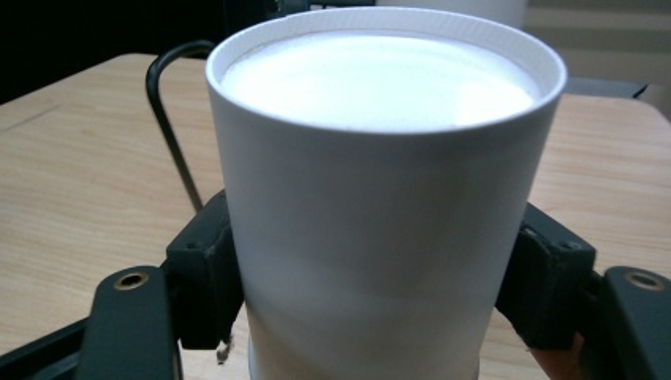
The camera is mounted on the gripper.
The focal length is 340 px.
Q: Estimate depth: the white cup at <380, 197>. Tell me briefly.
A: Maybe 5 cm.
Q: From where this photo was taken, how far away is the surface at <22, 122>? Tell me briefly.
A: Depth: 41 cm.
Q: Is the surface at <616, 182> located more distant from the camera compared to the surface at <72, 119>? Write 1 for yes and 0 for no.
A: 0
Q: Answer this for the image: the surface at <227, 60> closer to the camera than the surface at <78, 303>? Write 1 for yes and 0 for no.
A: 1
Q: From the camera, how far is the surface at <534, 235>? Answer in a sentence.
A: The depth is 7 cm.
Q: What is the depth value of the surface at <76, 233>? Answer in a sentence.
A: It's roughly 26 cm from the lens.
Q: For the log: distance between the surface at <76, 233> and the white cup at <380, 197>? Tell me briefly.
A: 30 cm
